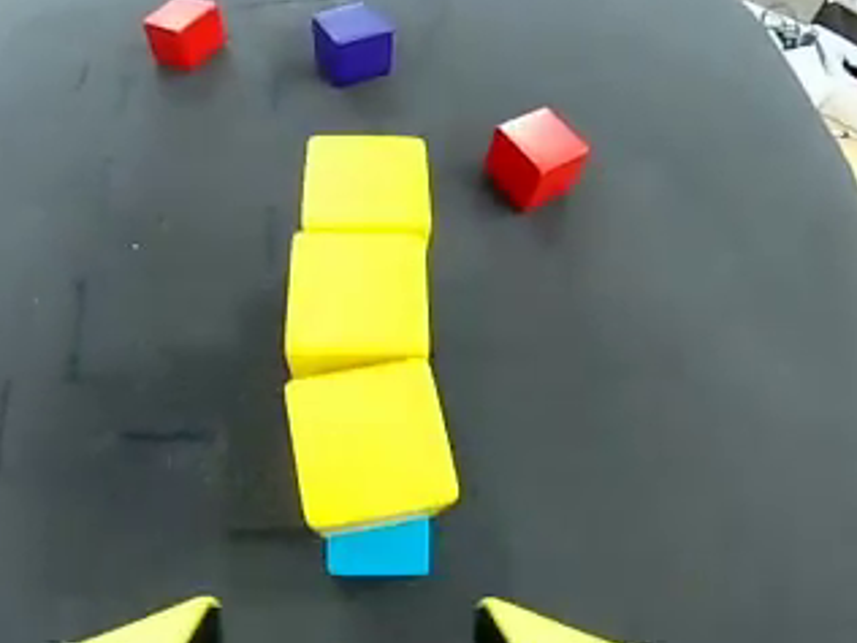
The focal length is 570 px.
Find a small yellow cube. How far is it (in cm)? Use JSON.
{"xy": [359, 286], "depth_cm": 12.6}
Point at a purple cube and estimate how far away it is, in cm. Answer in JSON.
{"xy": [353, 39], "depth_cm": 23.8}
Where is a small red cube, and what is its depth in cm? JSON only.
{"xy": [532, 164], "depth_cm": 21.5}
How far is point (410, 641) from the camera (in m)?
0.185
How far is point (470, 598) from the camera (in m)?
0.189
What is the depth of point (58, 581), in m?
0.191
